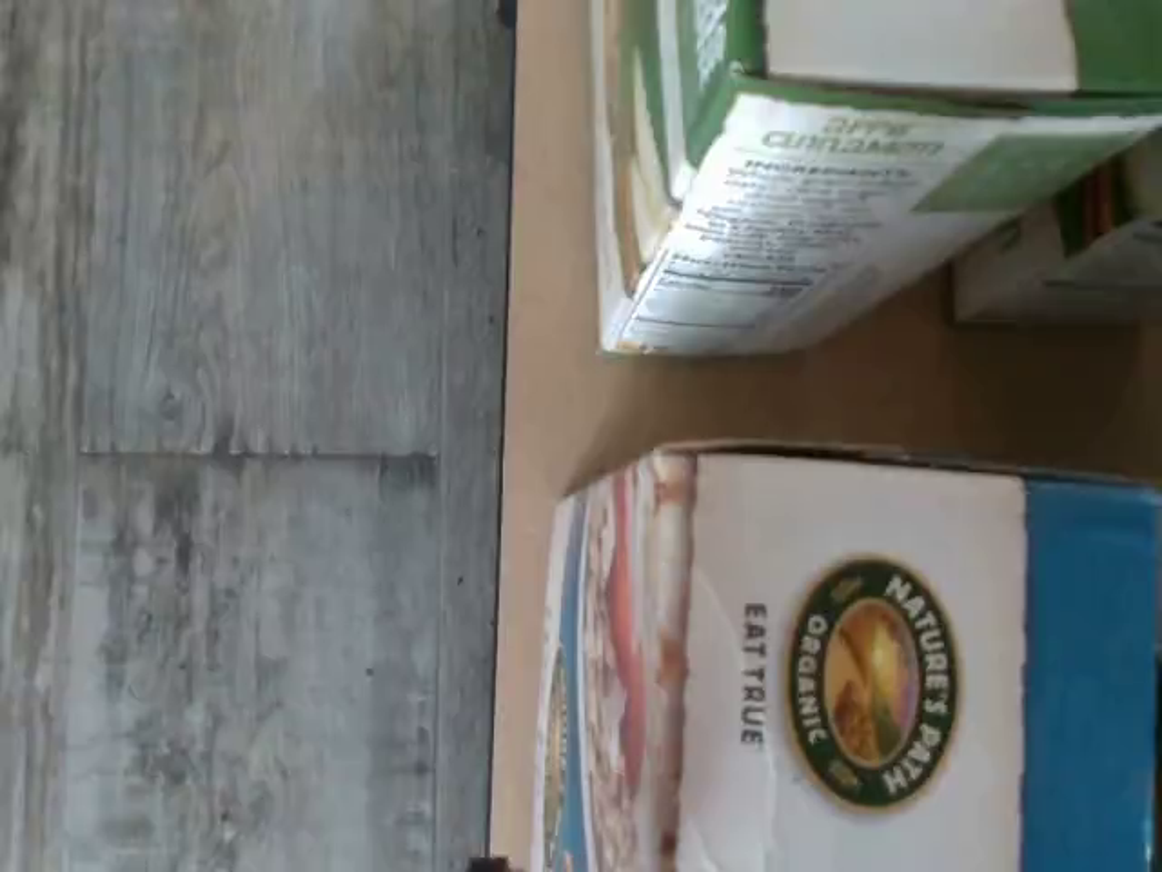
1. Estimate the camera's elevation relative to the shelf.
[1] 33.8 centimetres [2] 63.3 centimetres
1
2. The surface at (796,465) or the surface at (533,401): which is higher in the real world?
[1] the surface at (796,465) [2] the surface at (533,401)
1
